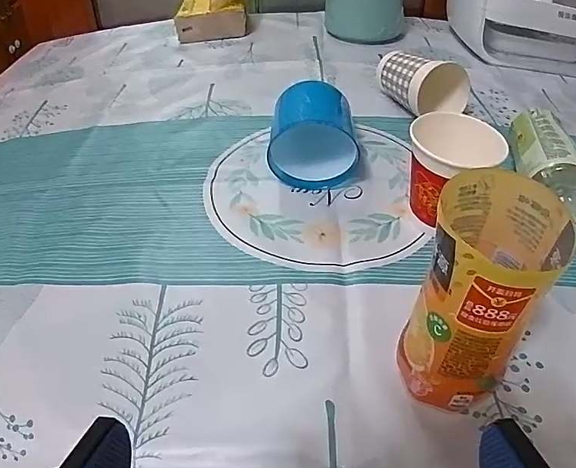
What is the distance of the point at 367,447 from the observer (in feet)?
0.743

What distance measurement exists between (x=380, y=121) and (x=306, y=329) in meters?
0.259

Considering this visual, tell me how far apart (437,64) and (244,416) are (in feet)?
1.157

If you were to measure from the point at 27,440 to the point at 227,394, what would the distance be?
127mm

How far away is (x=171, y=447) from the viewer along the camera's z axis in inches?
9.02

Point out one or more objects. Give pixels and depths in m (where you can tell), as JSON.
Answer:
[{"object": "clear green-labelled bottle", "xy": [554, 154]}, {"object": "red paper cup", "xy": [450, 164]}, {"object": "tissue box", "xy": [213, 15], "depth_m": 0.619}, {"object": "orange juice-label cup", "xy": [482, 299], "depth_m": 0.175}, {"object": "blue cup", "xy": [312, 144], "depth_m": 0.356}, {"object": "checked paper cup", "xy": [420, 81], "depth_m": 0.416}]

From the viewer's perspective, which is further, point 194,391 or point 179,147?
point 179,147

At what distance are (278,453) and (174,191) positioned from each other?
23.9 cm

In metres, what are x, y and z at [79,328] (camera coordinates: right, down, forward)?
(-0.140, 0.060, 0.289)

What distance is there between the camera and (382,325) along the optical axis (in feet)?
0.932

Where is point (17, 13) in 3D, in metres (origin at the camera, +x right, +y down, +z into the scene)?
(-1.122, -0.967, 1.594)

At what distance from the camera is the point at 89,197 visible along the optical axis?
15.35 inches

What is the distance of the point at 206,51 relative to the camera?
2.011 feet

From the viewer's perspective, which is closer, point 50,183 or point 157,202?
point 157,202

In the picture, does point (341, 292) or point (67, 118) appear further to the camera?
point (67, 118)

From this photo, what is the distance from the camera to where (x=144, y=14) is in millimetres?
767

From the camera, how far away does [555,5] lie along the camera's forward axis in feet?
1.605

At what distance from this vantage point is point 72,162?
433mm
